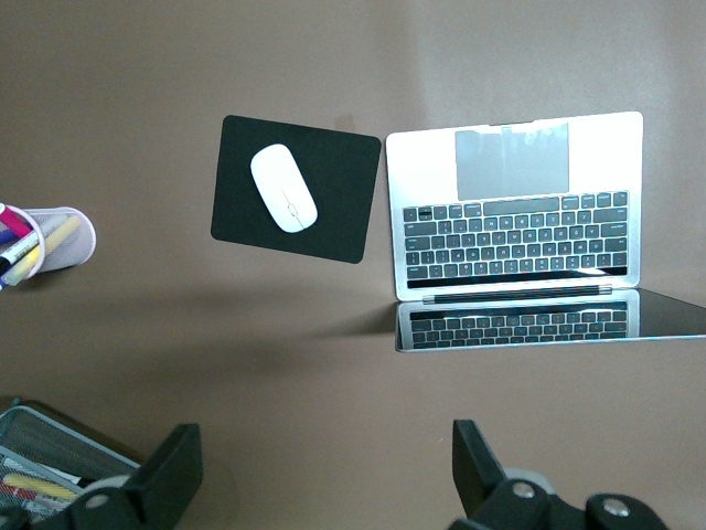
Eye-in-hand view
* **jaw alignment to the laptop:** Right 8 inches / up 4 inches.
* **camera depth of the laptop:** 21 inches.
